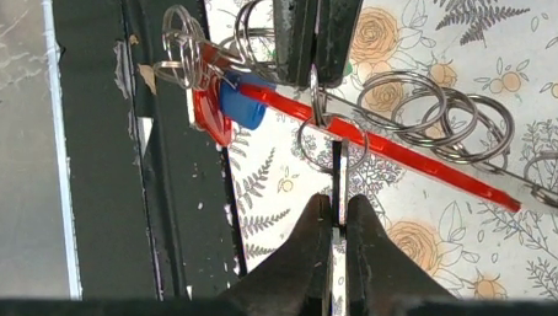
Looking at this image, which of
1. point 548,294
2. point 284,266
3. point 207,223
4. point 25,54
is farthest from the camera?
point 25,54

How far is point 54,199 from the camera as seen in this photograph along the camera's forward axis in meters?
0.414

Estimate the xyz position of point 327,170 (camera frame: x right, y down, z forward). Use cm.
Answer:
(3.3, 0.8, 35.2)

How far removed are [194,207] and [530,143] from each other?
229mm

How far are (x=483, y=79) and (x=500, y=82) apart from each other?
0.037ft

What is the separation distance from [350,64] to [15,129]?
0.864 feet

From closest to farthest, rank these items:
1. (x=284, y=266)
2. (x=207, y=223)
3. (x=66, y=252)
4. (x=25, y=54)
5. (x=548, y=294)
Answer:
(x=284, y=266) → (x=548, y=294) → (x=207, y=223) → (x=66, y=252) → (x=25, y=54)

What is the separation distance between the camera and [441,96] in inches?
13.16

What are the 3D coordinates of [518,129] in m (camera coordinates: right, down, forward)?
(0.152, -0.018, 0.321)

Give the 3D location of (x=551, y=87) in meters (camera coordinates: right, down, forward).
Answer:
(0.173, -0.044, 0.317)

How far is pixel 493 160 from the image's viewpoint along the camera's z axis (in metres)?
0.324

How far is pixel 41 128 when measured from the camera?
42.5 centimetres

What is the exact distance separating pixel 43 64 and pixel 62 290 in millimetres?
171

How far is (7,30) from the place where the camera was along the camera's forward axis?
1.461 ft

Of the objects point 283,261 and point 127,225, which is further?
point 127,225

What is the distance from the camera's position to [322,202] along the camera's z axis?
136 mm

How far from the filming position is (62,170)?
41.5cm

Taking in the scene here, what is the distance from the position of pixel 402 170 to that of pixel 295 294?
0.893 ft

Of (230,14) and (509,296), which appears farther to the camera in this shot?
(230,14)

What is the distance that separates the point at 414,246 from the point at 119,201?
21.1 centimetres

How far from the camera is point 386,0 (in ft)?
1.169

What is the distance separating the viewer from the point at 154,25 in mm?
407
